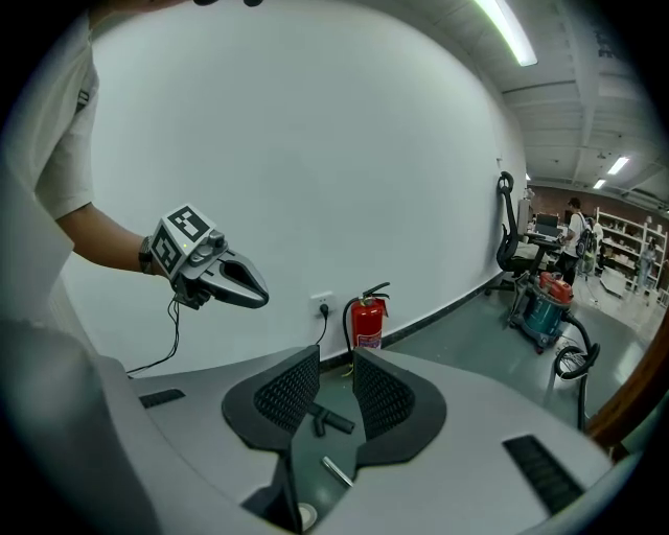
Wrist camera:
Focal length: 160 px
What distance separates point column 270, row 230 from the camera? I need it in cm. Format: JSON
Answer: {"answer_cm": 48.5}
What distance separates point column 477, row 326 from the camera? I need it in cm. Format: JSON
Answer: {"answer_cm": 90.0}
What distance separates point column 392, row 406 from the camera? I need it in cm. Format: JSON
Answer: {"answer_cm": 6.2}
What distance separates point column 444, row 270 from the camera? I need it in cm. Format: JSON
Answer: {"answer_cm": 90.1}
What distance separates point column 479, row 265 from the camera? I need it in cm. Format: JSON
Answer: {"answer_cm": 112.6}
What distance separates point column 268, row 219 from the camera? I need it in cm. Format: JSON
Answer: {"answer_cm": 47.2}
